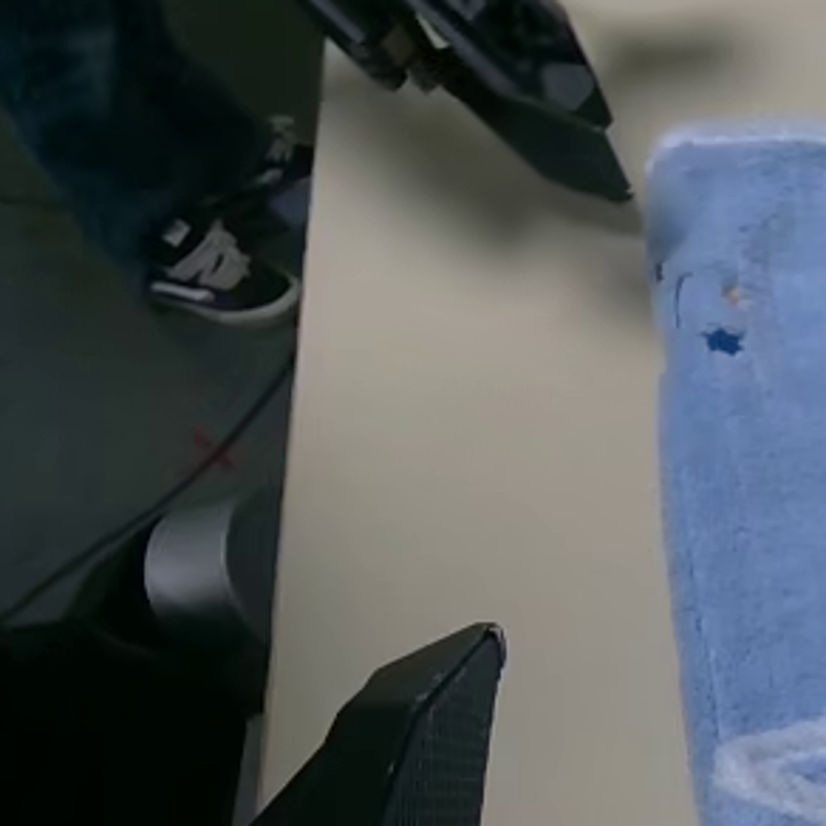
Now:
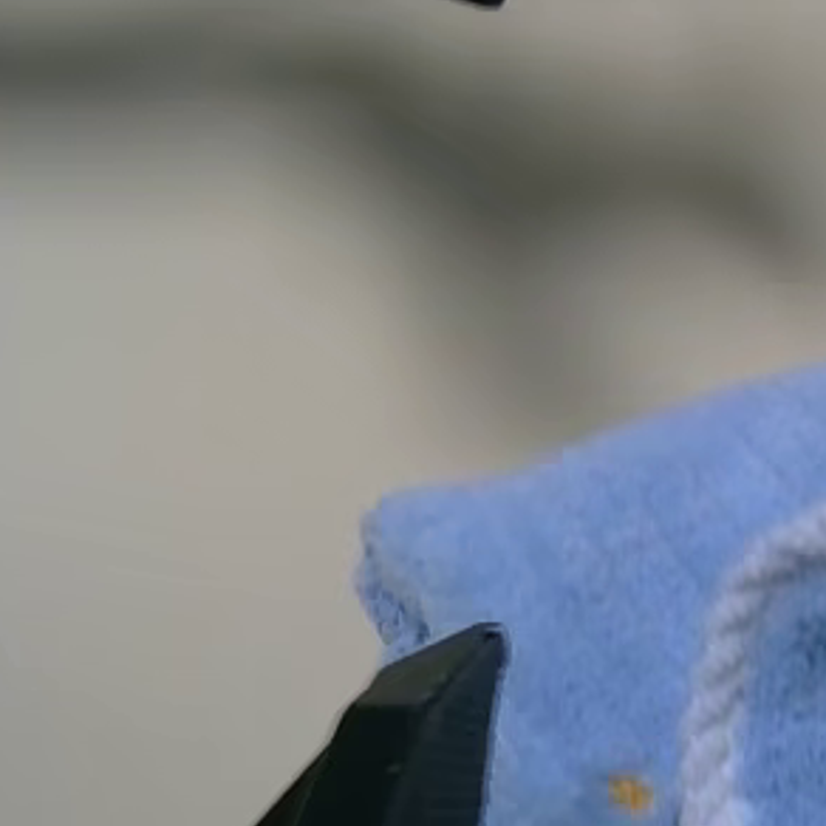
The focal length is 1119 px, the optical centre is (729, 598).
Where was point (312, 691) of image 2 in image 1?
[585, 462]
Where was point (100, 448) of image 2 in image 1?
[460, 319]
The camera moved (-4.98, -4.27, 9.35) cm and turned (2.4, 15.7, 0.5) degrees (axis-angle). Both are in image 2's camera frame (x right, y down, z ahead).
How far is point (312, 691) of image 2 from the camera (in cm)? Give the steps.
Same point in image 1: (585, 462)
Lens distortion: small
Corrected for the turn = (585, 462) rotated by (-2.4, -15.7, -0.5) degrees = (254, 504)
Shift in y = 504 - 691 = -187 px
Pixels from centre = 504 - 598 = -94 px
Depth = (focal length * move down - pixels from centre * move ahead) / shift = (1119 * (-4.27) - (-94) * 9.35) / (-187) = (-4778.13 - (-878.9)) / (-187) = -3899.23 / (-187) = 20.9 cm
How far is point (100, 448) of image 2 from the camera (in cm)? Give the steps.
Same point in image 1: (460, 319)
Lens distortion: small
Corrected for the turn = (460, 319) rotated by (-2.4, -15.7, -0.5) degrees = (105, 344)
Shift in y = 344 - 448 = -104 px
Pixels from centre = 344 - 598 = -254 px
Depth = (focal length * move down - pixels from centre * move ahead) / shift = (1119 * (-4.27) - (-254) * 9.35) / (-104) = (-4778.13 - (-2374.9)) / (-104) = -2403.23 / (-104) = 23.1 cm
